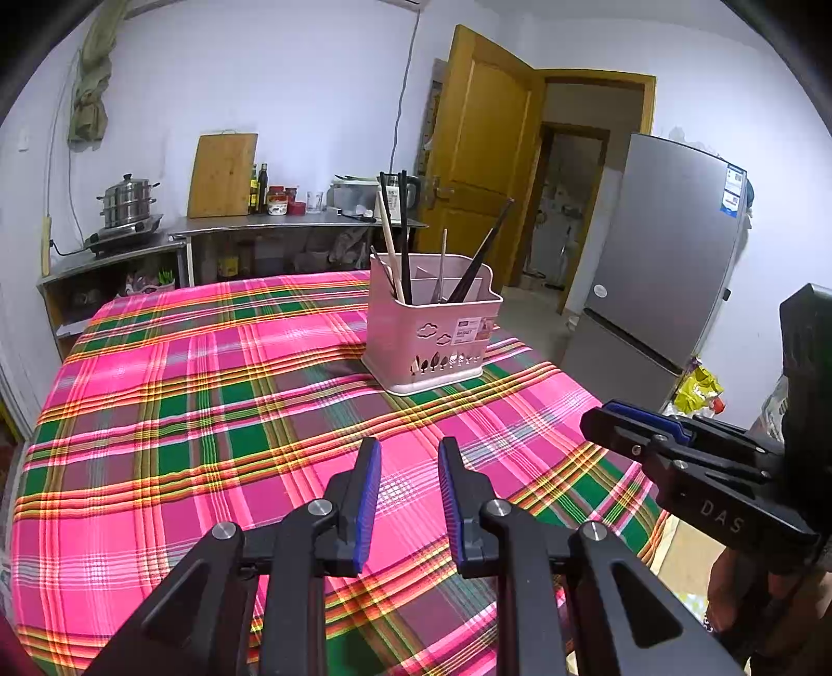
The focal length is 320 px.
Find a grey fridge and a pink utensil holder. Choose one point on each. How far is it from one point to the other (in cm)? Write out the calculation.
Grey fridge: at (665, 263), depth ≈ 80.3 cm
Pink utensil holder: at (423, 346), depth ≈ 34.8 cm
Gap in the image plane ≈ 92.0 cm
Depth gap = 80.3 − 34.8 = 45.5 cm
Distance = √(gap in the image plane² + depth gap²) = √(92.0² + 45.5²) = 102.6 cm
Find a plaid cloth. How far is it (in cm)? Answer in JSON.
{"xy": [200, 407], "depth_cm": 28.5}
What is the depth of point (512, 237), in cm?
208.0
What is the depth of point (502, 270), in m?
2.171
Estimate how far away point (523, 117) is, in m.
1.477
